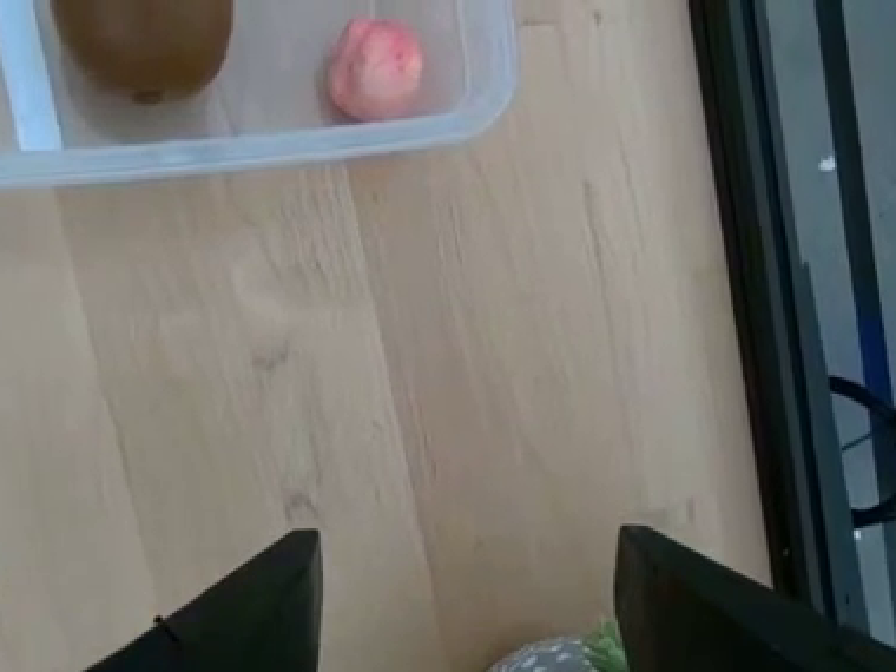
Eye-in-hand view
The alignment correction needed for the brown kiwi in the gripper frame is 0.076 meters to the left and 0.080 meters up.
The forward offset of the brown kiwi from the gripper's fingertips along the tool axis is 0.125 meters.
